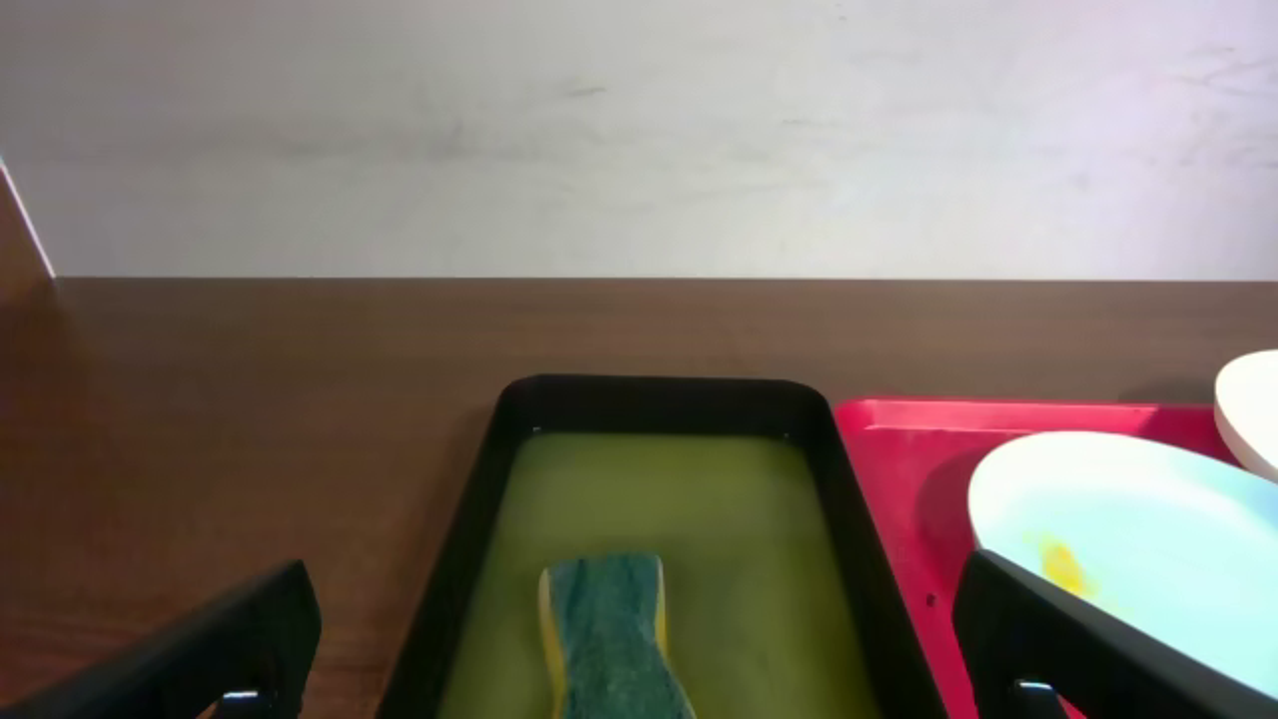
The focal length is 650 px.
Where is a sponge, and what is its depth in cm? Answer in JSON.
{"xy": [602, 592], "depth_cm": 27.2}
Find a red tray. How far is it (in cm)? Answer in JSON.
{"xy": [915, 440], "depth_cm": 40.4}
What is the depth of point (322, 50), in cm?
54.3
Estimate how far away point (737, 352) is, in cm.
50.3
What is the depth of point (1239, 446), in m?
0.361
